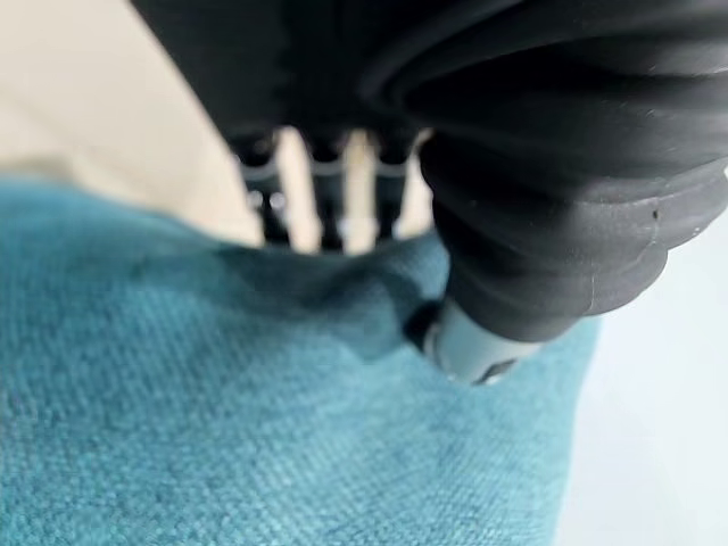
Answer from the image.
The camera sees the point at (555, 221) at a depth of 5.7 cm.
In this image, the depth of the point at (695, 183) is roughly 5.7 cm.
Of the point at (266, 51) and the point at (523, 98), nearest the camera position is the point at (523, 98).
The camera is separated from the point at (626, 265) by 6.2 cm.
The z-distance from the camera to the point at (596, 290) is 6.4 cm.
